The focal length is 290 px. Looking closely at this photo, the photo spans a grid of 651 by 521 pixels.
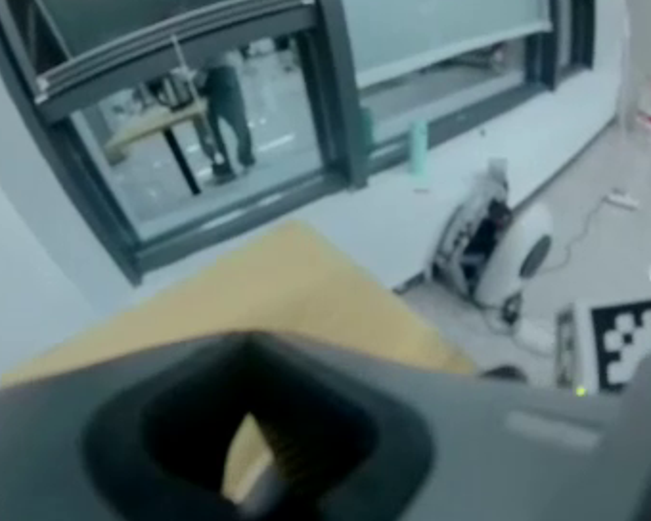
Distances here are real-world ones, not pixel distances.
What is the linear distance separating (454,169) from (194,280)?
1119 millimetres

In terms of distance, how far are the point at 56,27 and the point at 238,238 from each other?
1.00m

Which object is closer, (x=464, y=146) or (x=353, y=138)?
(x=353, y=138)

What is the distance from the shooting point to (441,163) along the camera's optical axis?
1191 mm

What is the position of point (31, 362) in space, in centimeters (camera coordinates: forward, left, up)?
(33.0, 46.3, -20.8)

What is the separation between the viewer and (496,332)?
111.2cm

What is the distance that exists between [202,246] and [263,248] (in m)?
0.66

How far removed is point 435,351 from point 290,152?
106.0 centimetres

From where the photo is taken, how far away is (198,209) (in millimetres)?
1088

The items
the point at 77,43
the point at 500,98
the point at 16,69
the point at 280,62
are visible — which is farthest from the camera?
the point at 500,98

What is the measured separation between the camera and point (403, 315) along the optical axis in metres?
0.34

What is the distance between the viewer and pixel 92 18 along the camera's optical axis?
0.50m

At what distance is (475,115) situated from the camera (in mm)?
1298

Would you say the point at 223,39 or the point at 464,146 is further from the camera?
the point at 464,146

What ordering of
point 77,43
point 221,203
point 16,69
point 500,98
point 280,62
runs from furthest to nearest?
point 500,98, point 221,203, point 280,62, point 77,43, point 16,69

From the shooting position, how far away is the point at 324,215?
1.08m

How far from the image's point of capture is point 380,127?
1.32m

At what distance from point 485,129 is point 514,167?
0.32 meters

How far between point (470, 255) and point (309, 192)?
0.65 meters

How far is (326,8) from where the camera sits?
2.112 ft

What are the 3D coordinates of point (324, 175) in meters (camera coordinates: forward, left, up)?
(1.136, -0.004, 0.339)

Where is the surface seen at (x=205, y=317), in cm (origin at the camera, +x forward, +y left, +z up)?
(37.5, 15.8, -8.2)
